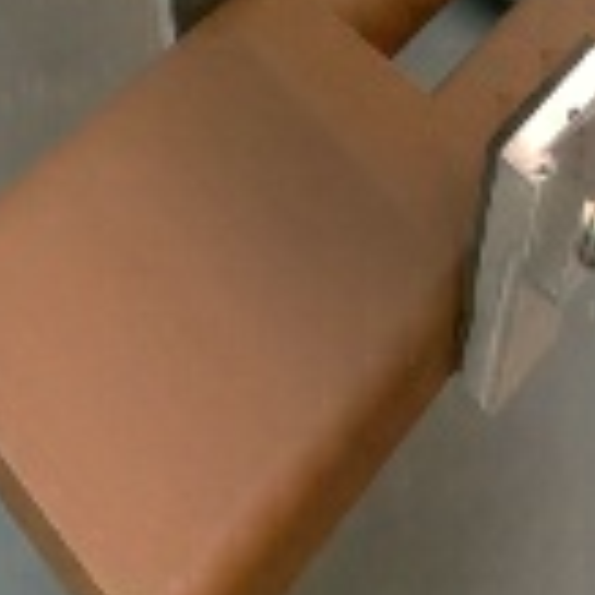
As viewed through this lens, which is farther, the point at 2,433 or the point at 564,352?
the point at 564,352

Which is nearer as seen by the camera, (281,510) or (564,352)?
(281,510)

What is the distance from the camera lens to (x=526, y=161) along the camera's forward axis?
0.351 feet

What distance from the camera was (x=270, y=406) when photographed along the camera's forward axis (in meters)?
0.115

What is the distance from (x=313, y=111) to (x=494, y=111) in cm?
3.0

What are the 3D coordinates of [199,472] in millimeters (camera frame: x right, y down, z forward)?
(-13, 17, 110)

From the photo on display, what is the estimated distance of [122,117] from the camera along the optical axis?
0.139 m

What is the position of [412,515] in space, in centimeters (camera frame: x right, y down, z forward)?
(2.7, 3.9, 19.9)

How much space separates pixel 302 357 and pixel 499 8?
0.204 m

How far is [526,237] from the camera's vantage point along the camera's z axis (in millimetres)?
111

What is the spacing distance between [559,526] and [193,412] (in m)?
0.115

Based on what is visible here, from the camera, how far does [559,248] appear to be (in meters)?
0.117

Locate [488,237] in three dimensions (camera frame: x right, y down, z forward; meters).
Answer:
(0.026, -0.006, 0.116)

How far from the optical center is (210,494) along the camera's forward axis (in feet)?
0.357

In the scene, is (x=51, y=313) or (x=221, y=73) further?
(x=221, y=73)

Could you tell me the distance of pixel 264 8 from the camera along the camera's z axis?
152 millimetres

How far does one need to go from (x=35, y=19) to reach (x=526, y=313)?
0.561 feet

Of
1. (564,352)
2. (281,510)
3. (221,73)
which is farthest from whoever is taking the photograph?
(564,352)

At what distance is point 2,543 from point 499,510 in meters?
0.117

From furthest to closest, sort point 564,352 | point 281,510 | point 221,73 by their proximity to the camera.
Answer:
point 564,352
point 221,73
point 281,510

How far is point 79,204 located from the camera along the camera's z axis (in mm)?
130

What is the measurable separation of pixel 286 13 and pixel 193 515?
7.3cm

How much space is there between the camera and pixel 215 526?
0.350ft
